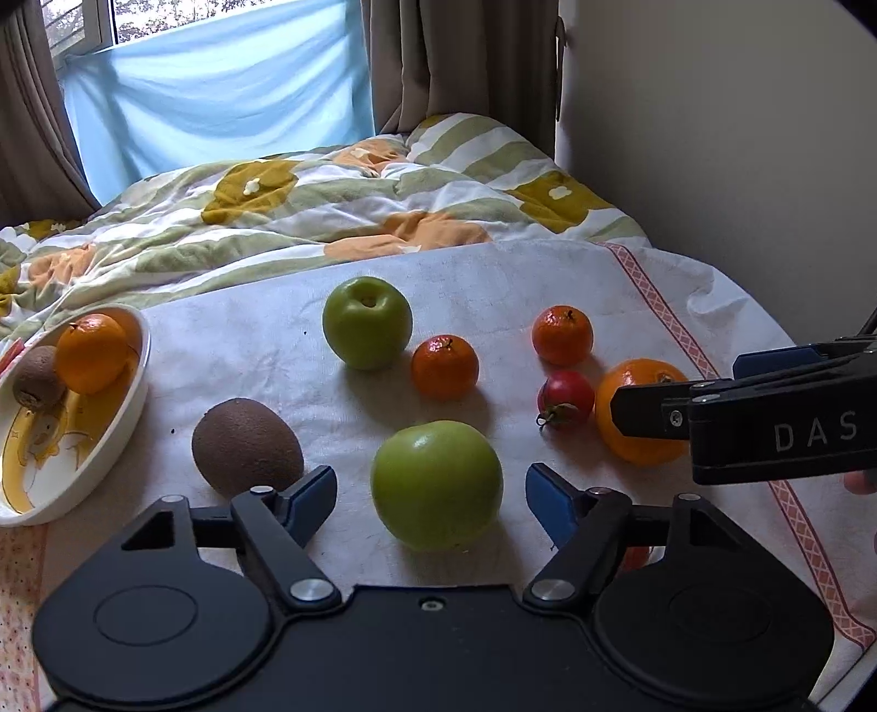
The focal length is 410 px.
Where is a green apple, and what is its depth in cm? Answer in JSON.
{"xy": [437, 475], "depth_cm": 12.3}
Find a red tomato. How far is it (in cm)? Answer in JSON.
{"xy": [564, 401], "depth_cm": 20.3}
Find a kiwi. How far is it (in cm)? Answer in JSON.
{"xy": [241, 443], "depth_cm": 17.3}
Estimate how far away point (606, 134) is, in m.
0.948
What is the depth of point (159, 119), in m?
1.006
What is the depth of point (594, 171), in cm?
106.7
